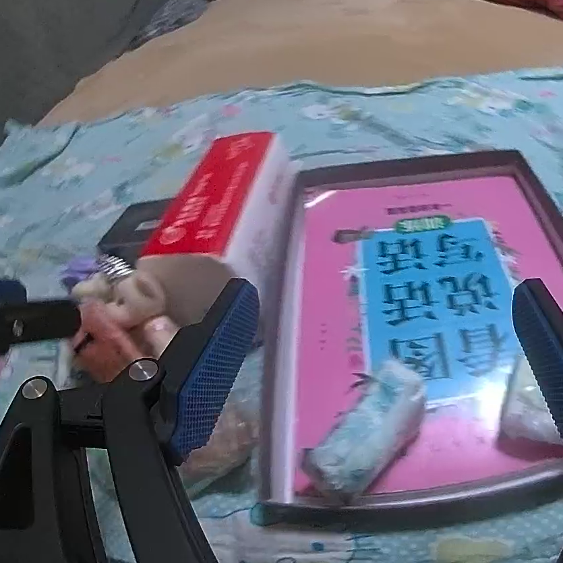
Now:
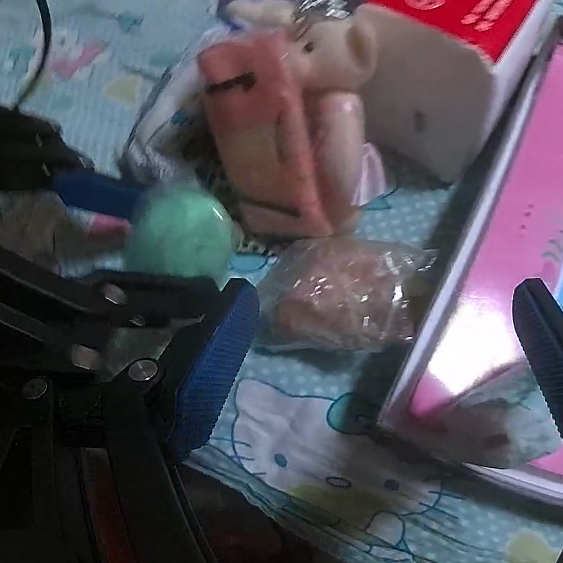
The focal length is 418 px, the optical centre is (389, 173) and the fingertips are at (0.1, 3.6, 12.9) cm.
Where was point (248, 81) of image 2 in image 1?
[90, 338]
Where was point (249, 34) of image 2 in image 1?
[83, 309]
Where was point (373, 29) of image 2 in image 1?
[147, 274]
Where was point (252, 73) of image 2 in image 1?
[89, 333]
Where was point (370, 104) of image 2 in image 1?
[177, 316]
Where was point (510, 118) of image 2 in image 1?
[285, 272]
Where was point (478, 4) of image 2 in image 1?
[204, 219]
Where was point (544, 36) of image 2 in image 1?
[284, 199]
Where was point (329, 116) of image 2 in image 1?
[151, 337]
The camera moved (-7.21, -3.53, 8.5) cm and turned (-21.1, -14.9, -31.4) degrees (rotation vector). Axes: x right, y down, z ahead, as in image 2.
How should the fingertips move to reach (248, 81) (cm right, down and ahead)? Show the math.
Same point in image 1: (90, 338)
Lens distortion: too large to triangulate
Depth by eye ≈ 14.7 cm
Right of the camera ≈ -5.3 cm
Down from the camera ≈ -3.4 cm
Offset = (right, down, depth) - fingertips = (-5.3, -3.4, 14.7) - (0.1, 3.6, 12.9) = (-5.4, -7.0, 1.8) cm
If I closed now, would that point be between the fingertips? no
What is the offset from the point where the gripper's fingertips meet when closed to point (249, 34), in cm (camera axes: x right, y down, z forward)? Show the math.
Same point in image 1: (83, 309)
Lens distortion: too large to triangulate
Depth by eye ≈ 15.0 cm
Right of the camera ≈ -5.5 cm
Down from the camera ≈ -5.5 cm
Offset = (right, down, depth) - fingertips = (-5.5, -5.5, 15.0) - (0.1, 3.6, 12.9) = (-5.6, -9.1, 2.1) cm
If I closed now, would that point be between the fingertips? no
